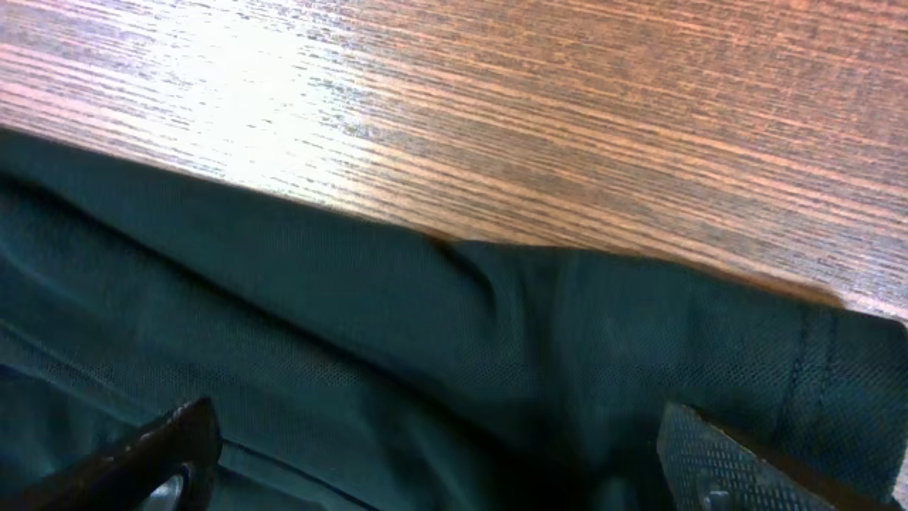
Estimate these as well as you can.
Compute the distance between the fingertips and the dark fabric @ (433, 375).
approximately 45 mm
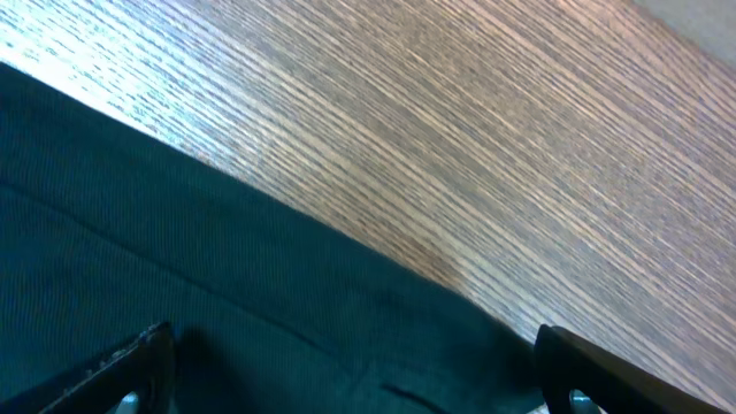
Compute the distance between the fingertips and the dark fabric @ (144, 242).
approximately 71 mm
